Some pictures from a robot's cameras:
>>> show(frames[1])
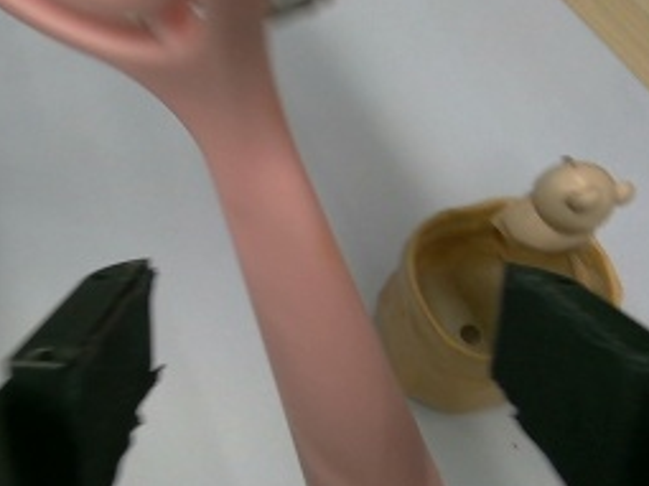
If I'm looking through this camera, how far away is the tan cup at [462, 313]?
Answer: 241 mm
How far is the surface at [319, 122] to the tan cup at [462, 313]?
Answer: 147 mm
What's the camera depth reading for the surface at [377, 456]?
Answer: 135 mm
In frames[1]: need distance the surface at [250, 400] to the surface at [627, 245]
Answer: 214 mm
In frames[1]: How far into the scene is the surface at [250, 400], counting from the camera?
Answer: 252 mm
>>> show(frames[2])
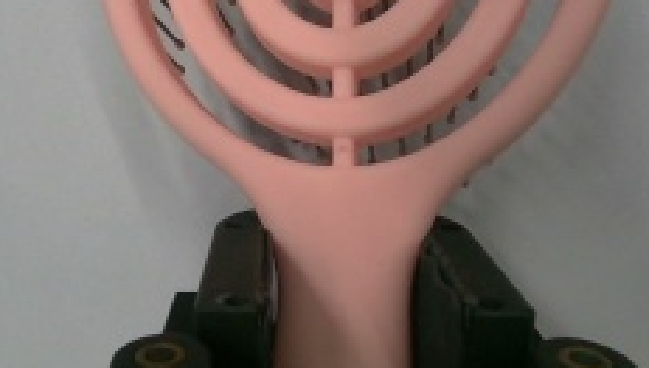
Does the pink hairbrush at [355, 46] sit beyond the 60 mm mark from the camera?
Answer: yes
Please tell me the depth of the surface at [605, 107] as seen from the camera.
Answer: 121 mm
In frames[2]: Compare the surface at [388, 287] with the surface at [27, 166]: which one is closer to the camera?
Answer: the surface at [388, 287]
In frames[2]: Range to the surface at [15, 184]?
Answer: 117 mm
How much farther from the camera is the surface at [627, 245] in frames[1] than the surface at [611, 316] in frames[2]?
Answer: 194 mm
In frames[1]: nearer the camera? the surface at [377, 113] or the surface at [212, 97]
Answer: the surface at [212, 97]
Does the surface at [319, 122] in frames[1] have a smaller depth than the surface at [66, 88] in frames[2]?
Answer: no
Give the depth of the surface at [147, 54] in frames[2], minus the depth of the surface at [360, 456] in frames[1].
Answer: -59 mm
